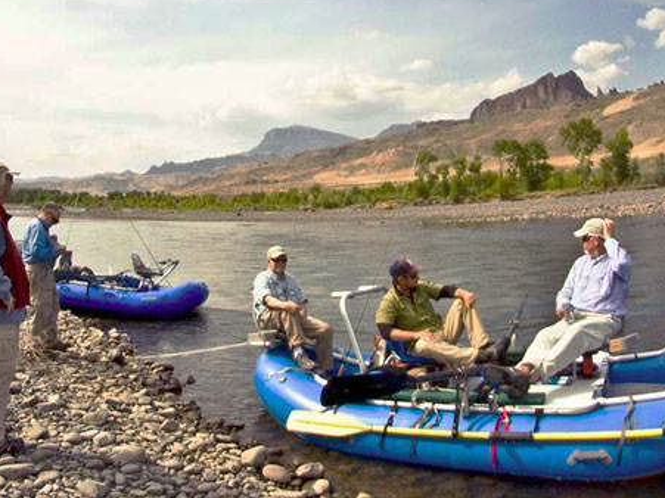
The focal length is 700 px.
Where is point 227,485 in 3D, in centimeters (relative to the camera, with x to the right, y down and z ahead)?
(-96, 218, 664)

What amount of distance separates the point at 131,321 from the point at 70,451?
849 cm

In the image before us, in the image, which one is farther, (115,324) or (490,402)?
(115,324)

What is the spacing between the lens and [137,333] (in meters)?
14.0

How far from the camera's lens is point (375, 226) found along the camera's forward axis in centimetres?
4510

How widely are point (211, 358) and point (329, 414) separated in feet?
15.7

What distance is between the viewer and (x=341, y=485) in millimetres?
7083

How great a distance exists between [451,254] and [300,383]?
18498mm

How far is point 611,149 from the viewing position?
179 feet

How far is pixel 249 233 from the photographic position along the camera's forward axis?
4479cm

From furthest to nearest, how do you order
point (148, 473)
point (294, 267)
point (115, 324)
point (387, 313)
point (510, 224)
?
point (510, 224) → point (294, 267) → point (115, 324) → point (387, 313) → point (148, 473)

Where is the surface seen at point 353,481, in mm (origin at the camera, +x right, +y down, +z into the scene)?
(213, 2326, 7171)

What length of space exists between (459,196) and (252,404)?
2087 inches

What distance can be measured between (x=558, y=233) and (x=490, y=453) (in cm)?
2572

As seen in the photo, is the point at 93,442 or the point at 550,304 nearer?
the point at 93,442

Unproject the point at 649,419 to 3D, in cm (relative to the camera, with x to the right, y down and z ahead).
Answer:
(289, 155, 637)

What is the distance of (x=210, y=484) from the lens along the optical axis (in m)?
6.57

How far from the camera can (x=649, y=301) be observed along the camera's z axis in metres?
14.7

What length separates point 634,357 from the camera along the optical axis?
806cm

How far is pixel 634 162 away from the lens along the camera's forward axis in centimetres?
5505

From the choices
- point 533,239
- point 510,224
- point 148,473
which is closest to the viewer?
point 148,473

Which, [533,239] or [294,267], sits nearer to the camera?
[294,267]

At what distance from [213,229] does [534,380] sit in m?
46.2
